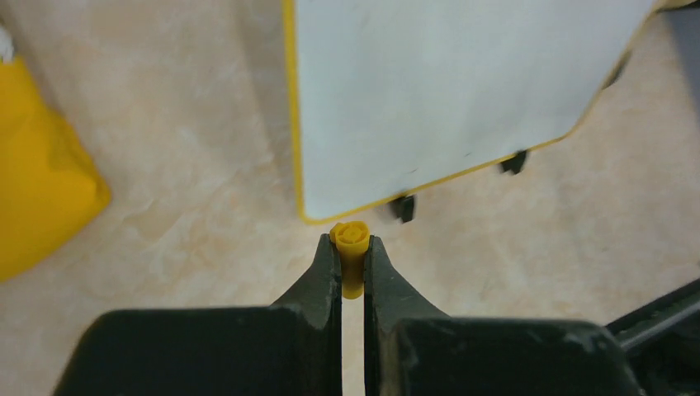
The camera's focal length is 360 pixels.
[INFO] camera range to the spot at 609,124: 0.49 meters
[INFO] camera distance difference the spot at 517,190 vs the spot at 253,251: 0.11 meters
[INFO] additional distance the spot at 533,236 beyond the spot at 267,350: 0.38 meters
